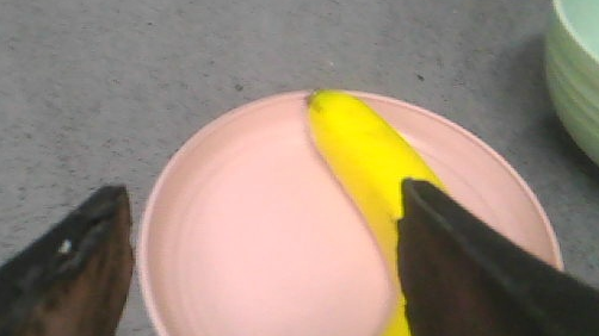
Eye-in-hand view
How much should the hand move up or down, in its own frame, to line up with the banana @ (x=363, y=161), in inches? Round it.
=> down 3
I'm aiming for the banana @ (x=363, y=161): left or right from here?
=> right
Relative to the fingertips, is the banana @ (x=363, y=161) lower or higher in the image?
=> Higher.
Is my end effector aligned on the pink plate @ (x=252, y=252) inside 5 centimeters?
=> No.
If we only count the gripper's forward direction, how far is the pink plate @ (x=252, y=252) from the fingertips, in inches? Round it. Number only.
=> 6
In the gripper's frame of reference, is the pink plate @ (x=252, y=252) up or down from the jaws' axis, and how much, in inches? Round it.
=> down 5
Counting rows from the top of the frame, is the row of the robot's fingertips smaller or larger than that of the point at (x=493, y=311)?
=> Smaller.
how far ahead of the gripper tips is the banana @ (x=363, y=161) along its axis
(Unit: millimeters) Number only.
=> 173
